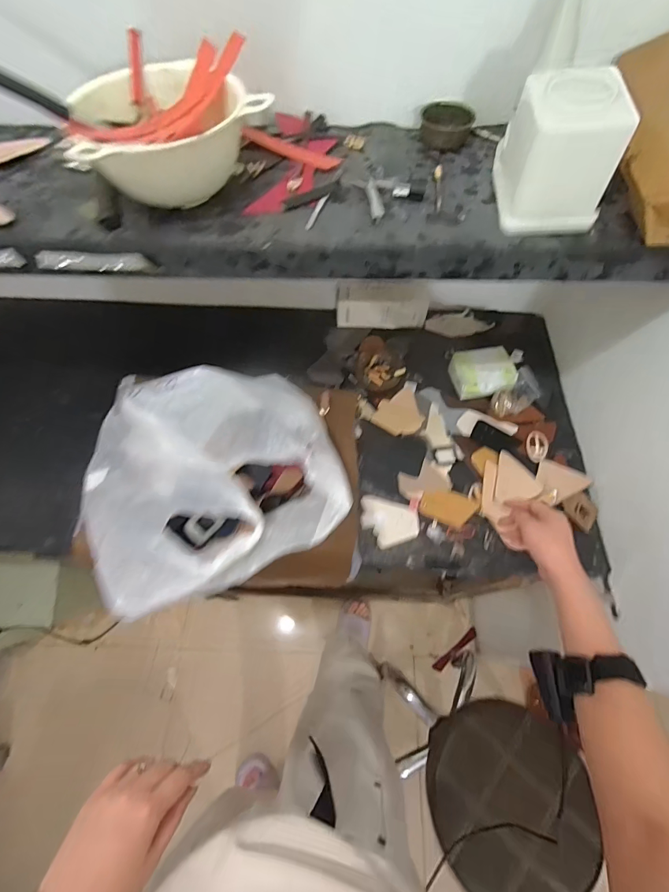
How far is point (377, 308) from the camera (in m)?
0.870
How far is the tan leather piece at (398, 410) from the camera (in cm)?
82.2
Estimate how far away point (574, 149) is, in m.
0.399
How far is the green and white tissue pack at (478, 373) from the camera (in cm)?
82.7
